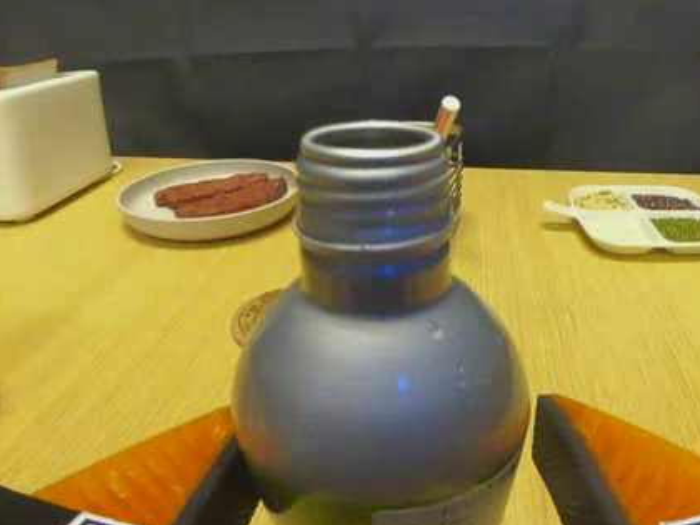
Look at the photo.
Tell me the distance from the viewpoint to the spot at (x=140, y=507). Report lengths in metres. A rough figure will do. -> roughly 0.10 m
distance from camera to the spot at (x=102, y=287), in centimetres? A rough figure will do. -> roughly 42 cm
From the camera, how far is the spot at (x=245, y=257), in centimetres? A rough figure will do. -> roughly 44 cm
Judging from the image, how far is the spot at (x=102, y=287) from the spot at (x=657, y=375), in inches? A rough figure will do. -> roughly 16 in
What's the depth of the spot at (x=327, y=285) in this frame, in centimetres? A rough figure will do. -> roughly 10 cm
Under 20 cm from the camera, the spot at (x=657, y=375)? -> no
